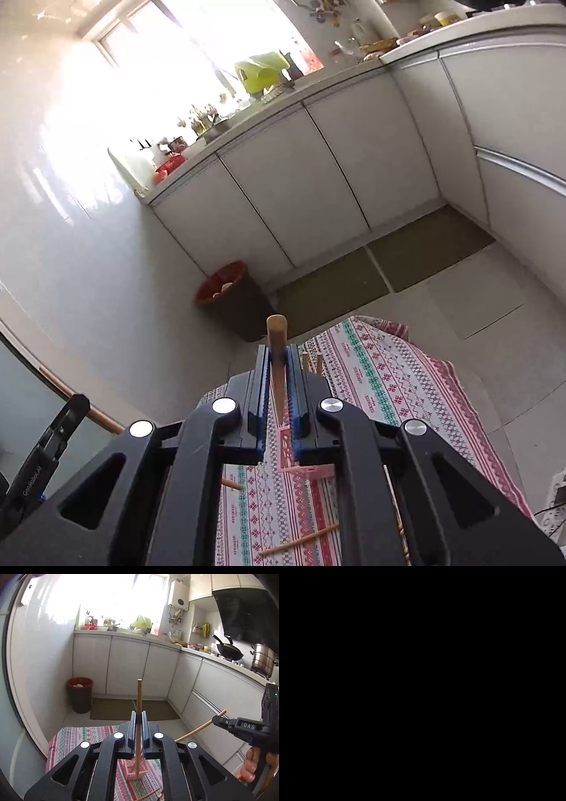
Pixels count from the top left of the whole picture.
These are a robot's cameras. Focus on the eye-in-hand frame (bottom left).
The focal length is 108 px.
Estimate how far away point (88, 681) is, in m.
1.027
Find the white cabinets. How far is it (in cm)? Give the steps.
Location: (129, 666)
Edges: (108, 665), (143, 671)
Apparent size = sqrt((143 - 108)^2 + (671 - 665)^2) = 36 px
Real size ≈ 39.6 cm
Depth = focal length * real size / apparent size = 108 * 39.6 / 36 = 118.8 cm
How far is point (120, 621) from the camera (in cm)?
144.7
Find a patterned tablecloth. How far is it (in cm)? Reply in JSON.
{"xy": [69, 736], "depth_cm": 42.9}
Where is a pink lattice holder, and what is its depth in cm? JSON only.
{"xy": [143, 774], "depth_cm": 29.8}
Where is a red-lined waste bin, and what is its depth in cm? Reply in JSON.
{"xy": [80, 694], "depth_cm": 87.4}
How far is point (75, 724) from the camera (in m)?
0.815
